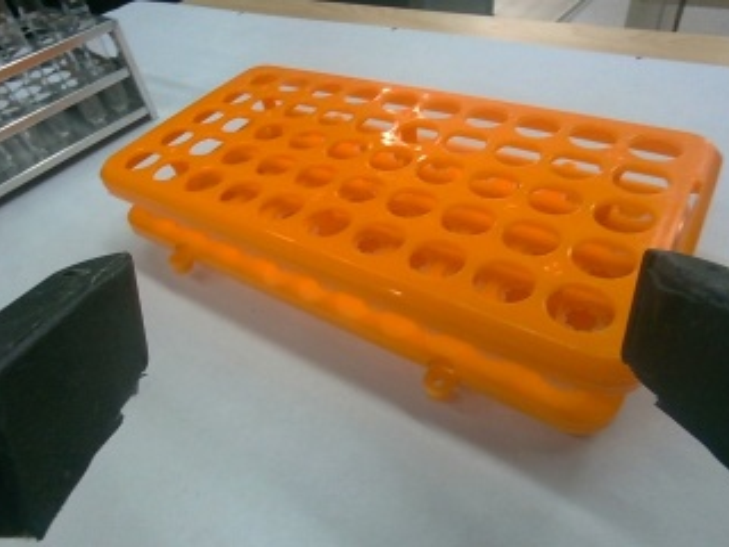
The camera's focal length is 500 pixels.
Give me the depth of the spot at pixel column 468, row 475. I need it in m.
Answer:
0.160 m
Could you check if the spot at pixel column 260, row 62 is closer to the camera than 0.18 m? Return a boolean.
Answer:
false
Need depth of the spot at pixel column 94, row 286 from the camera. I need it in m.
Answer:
0.073 m
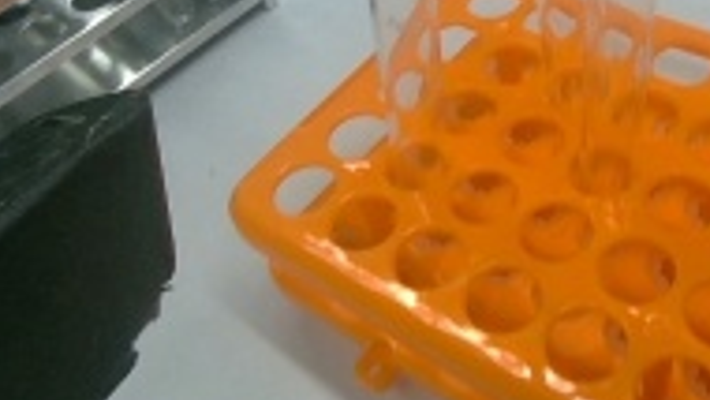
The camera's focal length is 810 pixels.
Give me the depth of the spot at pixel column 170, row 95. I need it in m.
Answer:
0.346 m
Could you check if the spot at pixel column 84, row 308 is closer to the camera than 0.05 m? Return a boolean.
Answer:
false
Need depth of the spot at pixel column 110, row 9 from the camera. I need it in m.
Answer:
0.320 m
